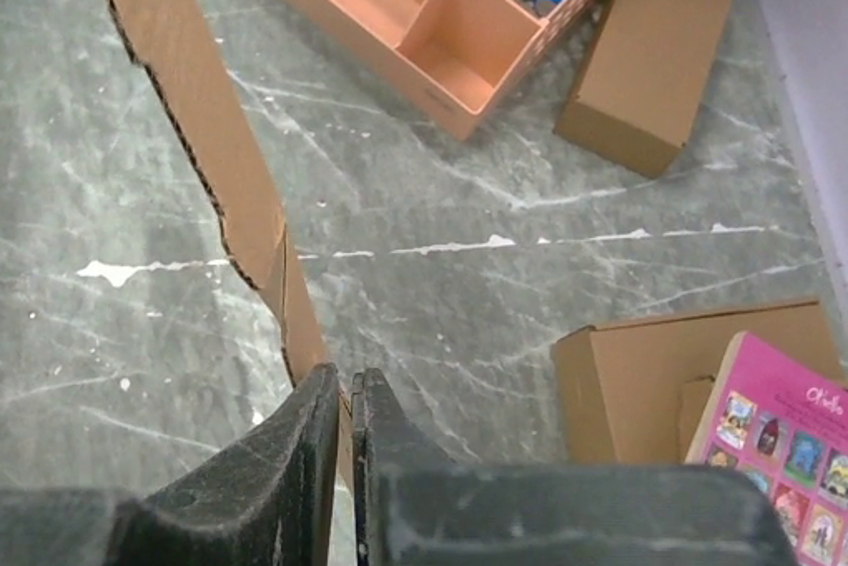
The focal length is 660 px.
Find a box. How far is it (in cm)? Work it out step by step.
Location: (634, 100)
Opposite edges: (596, 36), (706, 84)
Apparent span = √((706 - 596)² + (84 - 36)²) = 120 px
Actual span ≈ 9.6 cm
Depth = focal length × actual span / apparent span = 660 × 9.6 / 120 = 52.8 cm
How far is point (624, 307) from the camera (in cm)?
51.4
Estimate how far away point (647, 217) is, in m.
0.539
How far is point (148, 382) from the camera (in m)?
0.454
